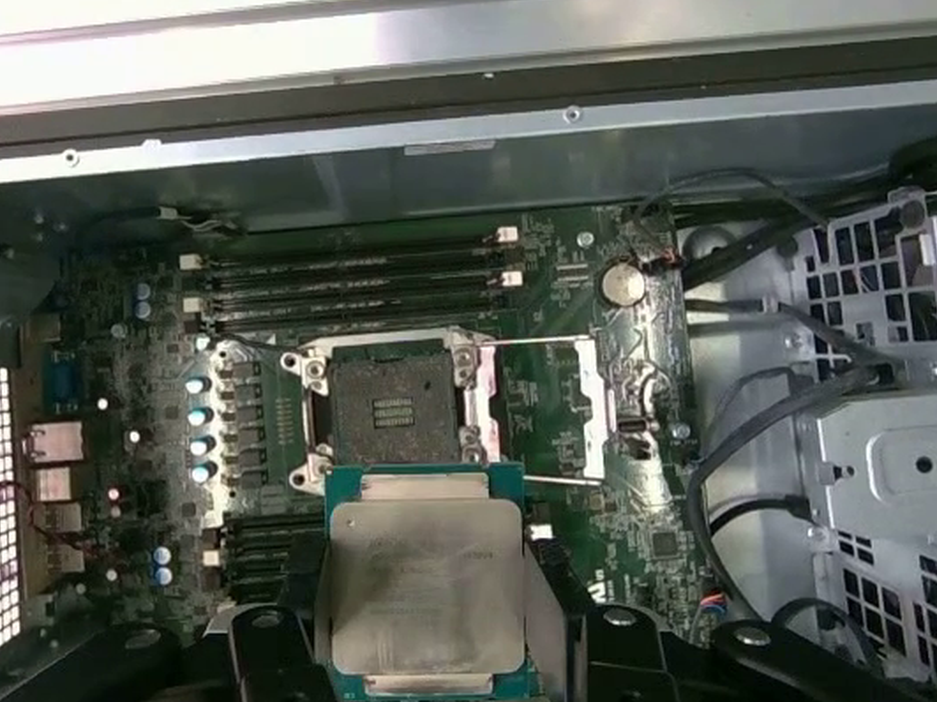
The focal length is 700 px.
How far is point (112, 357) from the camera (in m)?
0.336
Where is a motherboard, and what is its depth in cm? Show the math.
Position in the image: (226, 365)
Edge pixels: (30, 453), (692, 416)
Size in the image = √((692 − 30)² + (453 − 416)²) = 663 px
True size ≈ 30.1 cm
Depth = focal length × true size / size in the image = 700 × 30.1 / 663 = 31.8 cm
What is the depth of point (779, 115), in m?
0.190
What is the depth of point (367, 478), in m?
0.162
